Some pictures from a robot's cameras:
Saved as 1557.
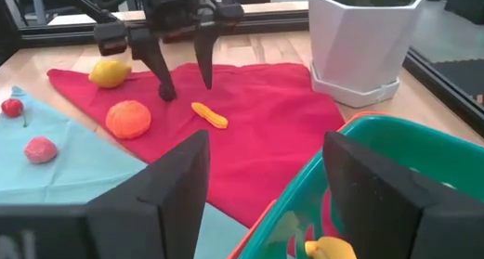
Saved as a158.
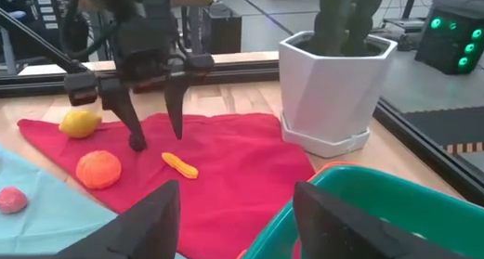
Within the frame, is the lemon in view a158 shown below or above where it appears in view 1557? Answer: below
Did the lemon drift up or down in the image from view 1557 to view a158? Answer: down
